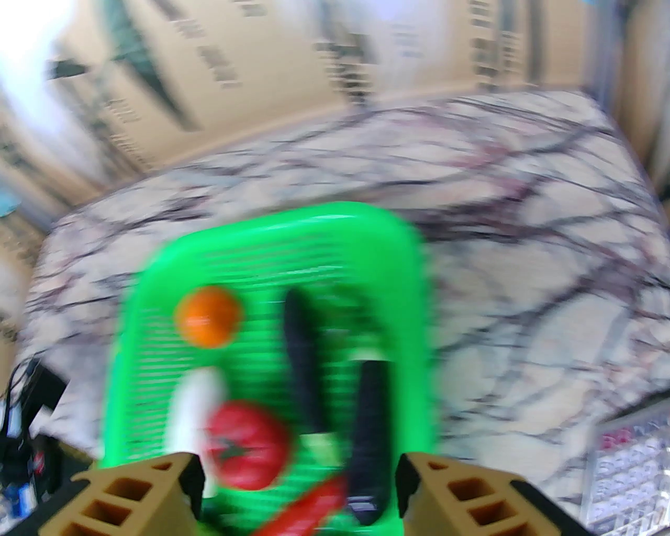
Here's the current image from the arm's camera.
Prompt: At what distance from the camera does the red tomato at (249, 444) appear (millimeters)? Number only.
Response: 239

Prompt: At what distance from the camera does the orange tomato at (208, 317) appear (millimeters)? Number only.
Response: 327

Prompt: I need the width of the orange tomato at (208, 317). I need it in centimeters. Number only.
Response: 6.3

